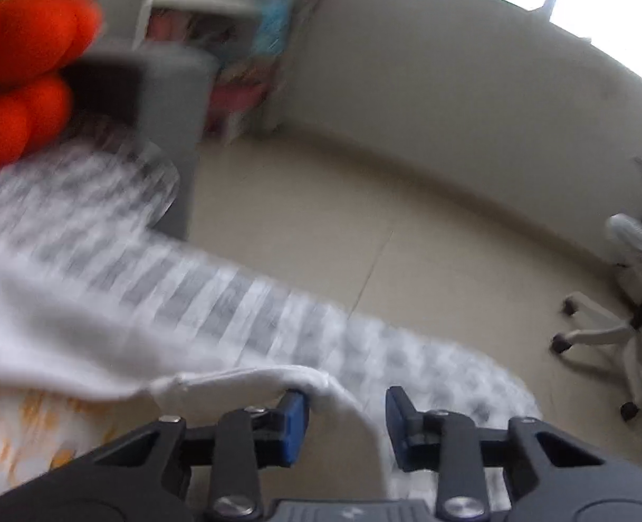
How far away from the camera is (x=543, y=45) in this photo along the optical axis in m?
1.371

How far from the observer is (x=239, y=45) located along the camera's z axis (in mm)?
1582

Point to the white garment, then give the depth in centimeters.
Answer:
(57, 329), 20.4 centimeters

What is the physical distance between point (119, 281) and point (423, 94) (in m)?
1.728

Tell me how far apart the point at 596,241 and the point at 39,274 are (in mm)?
2140

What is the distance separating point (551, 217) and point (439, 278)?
950 millimetres

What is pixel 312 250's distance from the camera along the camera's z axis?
114.2cm

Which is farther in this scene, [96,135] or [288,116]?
[288,116]

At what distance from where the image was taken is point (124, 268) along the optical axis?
0.269 meters

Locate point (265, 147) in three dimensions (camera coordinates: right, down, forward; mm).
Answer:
(-256, -520, 1737)

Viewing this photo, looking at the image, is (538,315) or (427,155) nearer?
(538,315)

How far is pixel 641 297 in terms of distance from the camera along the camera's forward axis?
1.403 metres

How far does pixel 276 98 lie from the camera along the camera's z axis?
70.48 inches

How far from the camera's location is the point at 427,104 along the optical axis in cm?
168.0

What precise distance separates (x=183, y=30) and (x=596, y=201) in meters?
2.027

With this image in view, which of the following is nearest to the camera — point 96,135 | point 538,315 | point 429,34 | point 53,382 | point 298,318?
point 53,382

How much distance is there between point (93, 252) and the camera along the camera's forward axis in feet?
0.906

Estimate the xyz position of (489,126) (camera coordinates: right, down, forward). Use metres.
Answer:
(0.763, -0.638, 1.629)
